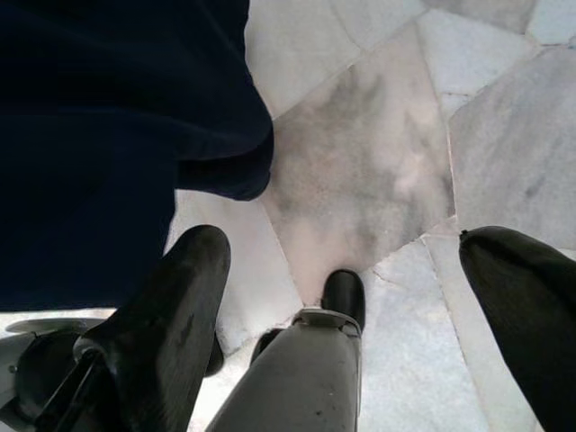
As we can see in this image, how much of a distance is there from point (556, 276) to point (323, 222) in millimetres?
552

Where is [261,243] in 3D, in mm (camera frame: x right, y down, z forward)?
(-48, 59, 639)

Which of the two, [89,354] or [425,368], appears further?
[425,368]

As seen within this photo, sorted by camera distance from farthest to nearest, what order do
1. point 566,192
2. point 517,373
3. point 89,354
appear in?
1. point 566,192
2. point 517,373
3. point 89,354

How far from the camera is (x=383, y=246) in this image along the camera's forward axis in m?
0.600

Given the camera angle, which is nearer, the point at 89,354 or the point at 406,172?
the point at 89,354

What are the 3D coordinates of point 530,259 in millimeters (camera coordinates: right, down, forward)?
(50, 10, 75)

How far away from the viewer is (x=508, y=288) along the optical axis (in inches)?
3.20

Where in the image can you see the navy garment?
[117,117]

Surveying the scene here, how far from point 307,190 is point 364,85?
20.3 centimetres

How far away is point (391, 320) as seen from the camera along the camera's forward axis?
1.954ft

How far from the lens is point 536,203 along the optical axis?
1.837 ft

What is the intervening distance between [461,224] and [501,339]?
54.0 cm

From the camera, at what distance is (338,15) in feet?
2.063

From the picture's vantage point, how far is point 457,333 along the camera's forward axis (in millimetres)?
574

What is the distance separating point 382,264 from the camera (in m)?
0.600

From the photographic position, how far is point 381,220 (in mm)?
602

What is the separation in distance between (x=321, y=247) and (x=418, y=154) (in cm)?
22.1
